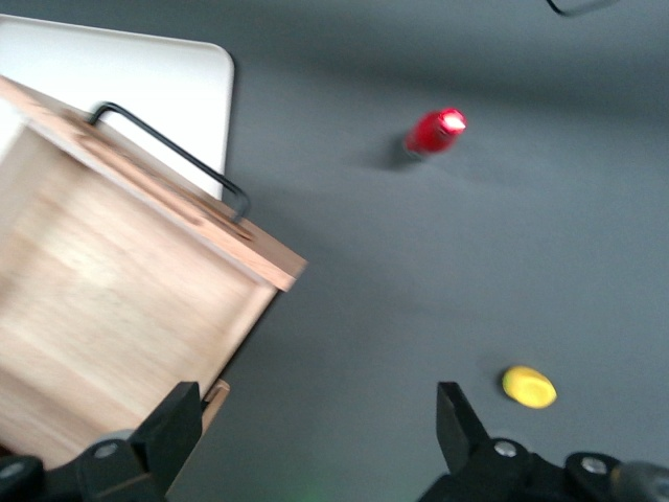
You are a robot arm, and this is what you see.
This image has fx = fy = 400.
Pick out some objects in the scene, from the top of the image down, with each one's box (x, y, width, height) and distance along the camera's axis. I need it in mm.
1. white tray: [0, 15, 234, 181]; 616 mm
2. wooden drawer: [0, 77, 305, 390]; 447 mm
3. red bottle: [403, 108, 63, 49]; 484 mm
4. yellow oval object: [502, 366, 55, 43]; 631 mm

